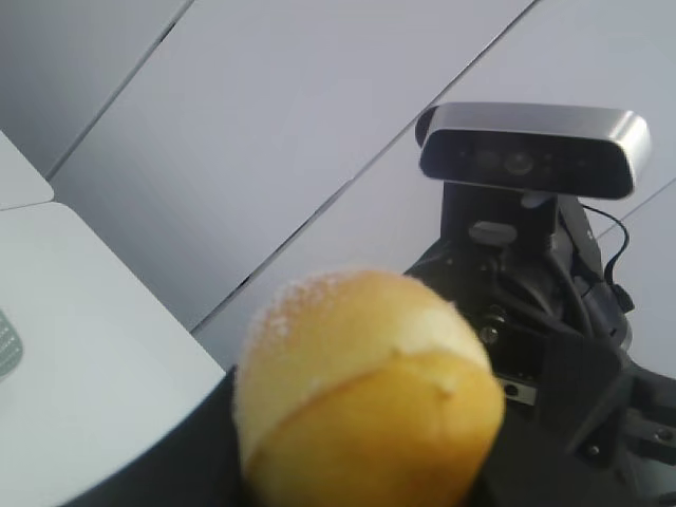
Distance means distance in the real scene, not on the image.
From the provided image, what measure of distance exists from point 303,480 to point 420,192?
85.2cm

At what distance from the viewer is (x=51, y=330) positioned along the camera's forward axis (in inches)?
25.73

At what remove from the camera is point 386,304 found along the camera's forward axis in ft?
0.242

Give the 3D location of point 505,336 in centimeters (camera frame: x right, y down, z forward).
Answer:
(6.1, 3.6, 19.0)

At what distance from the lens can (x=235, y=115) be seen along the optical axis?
91.3cm

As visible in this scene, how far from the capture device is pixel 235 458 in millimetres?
72

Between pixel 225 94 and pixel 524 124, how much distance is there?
80.2 centimetres

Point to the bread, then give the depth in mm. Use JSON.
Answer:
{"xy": [364, 391], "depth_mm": 65}

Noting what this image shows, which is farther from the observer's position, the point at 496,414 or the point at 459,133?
the point at 459,133

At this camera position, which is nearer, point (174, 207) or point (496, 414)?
point (496, 414)

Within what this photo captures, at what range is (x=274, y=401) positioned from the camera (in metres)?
0.070

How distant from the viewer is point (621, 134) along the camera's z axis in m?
0.168

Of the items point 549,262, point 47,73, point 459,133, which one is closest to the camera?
point 459,133

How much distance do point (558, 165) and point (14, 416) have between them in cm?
58.9

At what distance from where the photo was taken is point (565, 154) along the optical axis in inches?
6.86

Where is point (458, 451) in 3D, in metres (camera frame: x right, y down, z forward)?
(0.015, 0.028, 0.067)

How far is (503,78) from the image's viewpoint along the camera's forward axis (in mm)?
832

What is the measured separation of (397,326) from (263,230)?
0.897 meters
